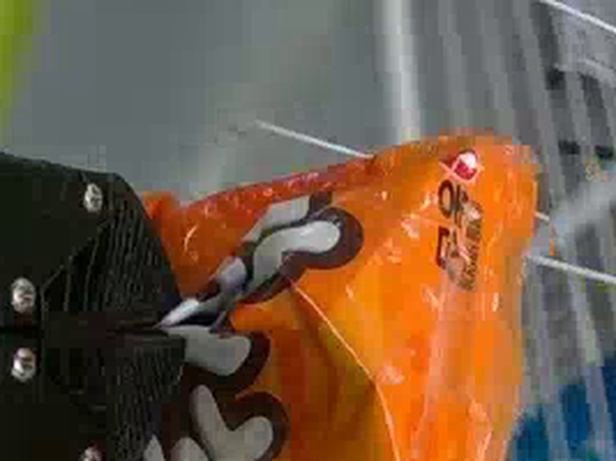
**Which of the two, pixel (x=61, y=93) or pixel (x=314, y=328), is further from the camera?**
pixel (x=61, y=93)

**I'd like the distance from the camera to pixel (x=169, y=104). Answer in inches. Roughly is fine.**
approx. 66in

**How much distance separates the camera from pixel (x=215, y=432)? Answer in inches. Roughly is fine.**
approx. 6in

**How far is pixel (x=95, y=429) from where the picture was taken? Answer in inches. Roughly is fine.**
approx. 6in

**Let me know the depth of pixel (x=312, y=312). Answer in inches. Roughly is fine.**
approx. 6in

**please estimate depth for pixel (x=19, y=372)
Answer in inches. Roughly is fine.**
approx. 5in

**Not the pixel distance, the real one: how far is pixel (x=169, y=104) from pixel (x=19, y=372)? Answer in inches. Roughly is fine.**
approx. 62in

